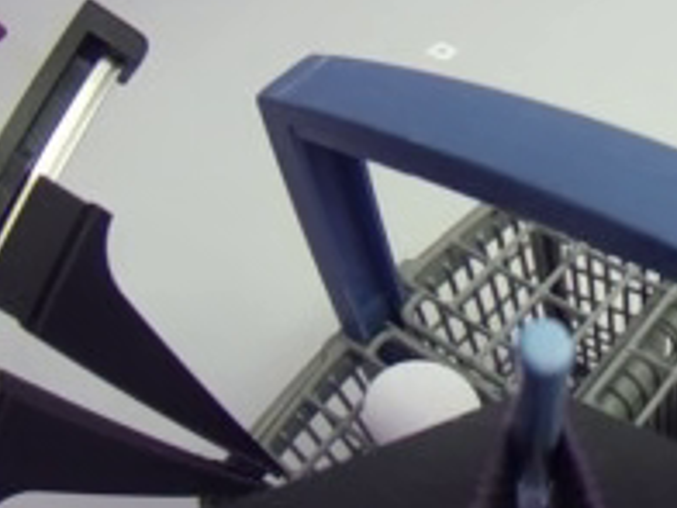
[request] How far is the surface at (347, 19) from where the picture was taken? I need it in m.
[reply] 0.56
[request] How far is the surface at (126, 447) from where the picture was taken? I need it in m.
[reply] 0.17
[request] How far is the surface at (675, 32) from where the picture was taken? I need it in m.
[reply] 0.48
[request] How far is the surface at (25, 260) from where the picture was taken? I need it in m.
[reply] 0.16
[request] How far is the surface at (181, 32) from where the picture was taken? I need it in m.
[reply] 0.60
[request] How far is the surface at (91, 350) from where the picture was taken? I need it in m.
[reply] 0.17
